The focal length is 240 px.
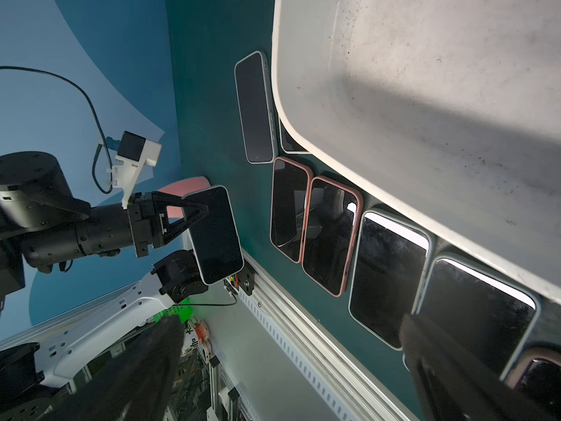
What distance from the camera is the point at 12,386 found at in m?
0.342

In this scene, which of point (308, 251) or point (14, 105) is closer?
point (308, 251)

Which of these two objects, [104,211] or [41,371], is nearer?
[104,211]

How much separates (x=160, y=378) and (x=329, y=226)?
9.62 inches

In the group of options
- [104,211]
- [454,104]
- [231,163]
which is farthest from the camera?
[231,163]

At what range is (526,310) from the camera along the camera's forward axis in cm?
18.1

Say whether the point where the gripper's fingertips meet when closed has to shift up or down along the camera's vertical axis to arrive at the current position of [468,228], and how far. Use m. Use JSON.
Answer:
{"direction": "up", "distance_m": 0.036}

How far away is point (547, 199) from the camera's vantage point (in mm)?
159

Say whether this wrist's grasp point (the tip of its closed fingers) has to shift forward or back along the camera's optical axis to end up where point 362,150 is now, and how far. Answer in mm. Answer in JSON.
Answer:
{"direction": "forward", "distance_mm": 115}

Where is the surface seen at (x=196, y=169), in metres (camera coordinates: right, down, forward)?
(-0.209, -0.096, 0.593)

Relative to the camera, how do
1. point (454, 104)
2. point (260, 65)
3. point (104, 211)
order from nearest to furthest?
1. point (454, 104)
2. point (104, 211)
3. point (260, 65)

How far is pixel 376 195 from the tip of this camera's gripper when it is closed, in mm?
117

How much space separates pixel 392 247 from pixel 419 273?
33 mm

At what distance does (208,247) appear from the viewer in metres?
0.399

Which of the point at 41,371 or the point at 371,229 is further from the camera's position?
the point at 41,371

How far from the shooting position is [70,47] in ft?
1.566

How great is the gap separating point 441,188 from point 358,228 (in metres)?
0.110

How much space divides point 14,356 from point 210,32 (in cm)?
55.1

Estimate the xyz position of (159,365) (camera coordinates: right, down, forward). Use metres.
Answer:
(-0.043, 0.052, 0.088)

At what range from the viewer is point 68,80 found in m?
0.495

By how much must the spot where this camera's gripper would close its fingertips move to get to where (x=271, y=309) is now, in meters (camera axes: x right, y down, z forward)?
(-0.020, 0.136, 0.379)

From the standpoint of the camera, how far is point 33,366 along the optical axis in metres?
0.362

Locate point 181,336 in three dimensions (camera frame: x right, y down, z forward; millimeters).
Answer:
(-44, 52, 108)

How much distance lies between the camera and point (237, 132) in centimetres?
42.0

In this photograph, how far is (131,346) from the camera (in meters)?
0.080

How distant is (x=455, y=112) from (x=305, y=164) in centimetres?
17.1

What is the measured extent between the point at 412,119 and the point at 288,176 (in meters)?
0.173
